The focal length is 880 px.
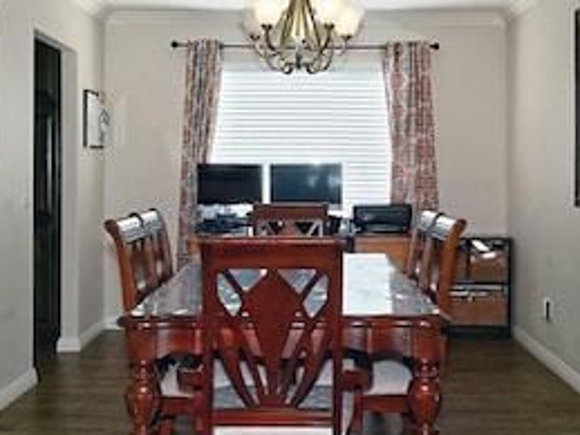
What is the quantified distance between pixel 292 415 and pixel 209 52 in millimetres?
4374

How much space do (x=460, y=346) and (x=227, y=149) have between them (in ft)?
7.41

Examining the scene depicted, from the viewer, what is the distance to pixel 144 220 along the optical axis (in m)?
3.81

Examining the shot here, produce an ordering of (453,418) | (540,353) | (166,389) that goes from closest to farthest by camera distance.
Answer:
(166,389) → (453,418) → (540,353)

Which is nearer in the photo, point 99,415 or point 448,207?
point 99,415

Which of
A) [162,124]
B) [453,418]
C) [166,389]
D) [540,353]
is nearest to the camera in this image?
[166,389]

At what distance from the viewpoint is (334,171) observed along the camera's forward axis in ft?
21.5

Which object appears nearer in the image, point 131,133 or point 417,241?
point 417,241

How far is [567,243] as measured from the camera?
513 centimetres

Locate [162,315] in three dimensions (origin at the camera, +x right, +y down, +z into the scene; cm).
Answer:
(-39, 30, 271)

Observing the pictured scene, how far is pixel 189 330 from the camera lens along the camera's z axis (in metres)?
2.73

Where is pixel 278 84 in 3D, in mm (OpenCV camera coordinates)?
(-84, -1023, 6723)

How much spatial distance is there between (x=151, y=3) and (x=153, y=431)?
4.11 meters

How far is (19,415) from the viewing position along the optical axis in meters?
4.36

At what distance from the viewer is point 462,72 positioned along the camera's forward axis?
6.64m

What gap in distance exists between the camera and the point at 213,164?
651cm

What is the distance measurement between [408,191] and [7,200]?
310 centimetres

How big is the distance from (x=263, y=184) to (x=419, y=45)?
1.57 meters

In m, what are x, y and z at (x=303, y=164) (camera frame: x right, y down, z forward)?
(0.10, -0.40, 6.58)

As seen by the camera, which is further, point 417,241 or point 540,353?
point 540,353

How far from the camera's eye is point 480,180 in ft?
22.0

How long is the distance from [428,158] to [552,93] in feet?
4.44

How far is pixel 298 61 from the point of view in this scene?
452cm
